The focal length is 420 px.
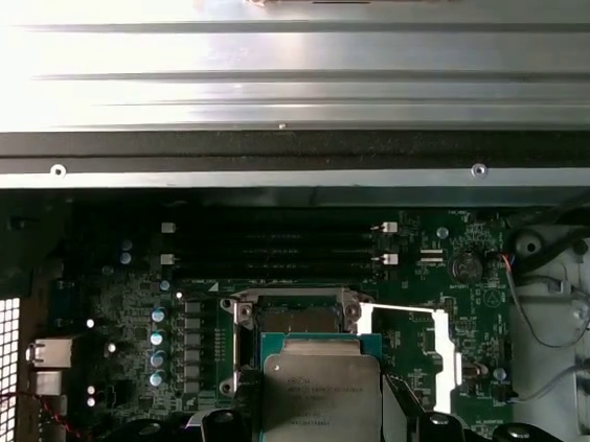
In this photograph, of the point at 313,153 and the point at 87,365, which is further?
the point at 87,365

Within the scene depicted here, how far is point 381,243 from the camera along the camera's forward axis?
26.6 cm

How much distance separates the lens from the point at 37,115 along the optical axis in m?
0.308

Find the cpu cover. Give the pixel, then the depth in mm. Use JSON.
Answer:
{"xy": [446, 346], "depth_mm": 229}

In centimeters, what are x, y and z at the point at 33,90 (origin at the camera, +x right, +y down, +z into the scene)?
(-19.9, -10.0, 31.0)

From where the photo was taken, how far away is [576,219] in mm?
300

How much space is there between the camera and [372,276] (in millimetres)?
277

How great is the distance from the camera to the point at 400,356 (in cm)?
27.6

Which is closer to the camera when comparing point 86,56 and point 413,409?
point 413,409

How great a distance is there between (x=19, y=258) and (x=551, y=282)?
33.8cm

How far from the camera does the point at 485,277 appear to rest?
28.1cm

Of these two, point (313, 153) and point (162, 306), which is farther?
point (162, 306)

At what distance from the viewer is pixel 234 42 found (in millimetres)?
315

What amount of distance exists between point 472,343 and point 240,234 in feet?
0.566

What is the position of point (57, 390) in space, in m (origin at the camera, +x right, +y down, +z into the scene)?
(-0.144, 0.102, 0.247)

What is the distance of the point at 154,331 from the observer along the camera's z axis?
27.3cm

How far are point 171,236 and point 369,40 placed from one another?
0.208 m

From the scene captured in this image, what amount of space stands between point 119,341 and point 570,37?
400mm
